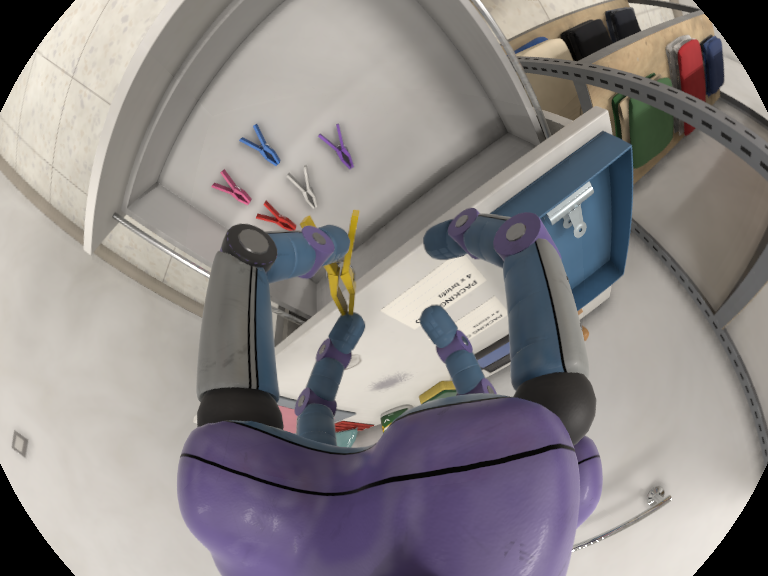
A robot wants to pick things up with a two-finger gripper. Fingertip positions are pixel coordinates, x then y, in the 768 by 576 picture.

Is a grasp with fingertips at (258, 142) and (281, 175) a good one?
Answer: No

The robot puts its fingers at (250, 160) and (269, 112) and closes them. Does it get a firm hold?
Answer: Yes

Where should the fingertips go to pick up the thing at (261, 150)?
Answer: [[254, 156], [273, 137]]

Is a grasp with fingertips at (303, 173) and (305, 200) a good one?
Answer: No

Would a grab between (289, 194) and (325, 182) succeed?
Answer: Yes

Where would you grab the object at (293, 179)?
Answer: [[290, 190], [318, 183]]

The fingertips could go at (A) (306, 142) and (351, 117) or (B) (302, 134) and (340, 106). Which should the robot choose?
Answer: A

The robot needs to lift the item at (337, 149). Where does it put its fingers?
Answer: [[327, 154], [352, 141]]

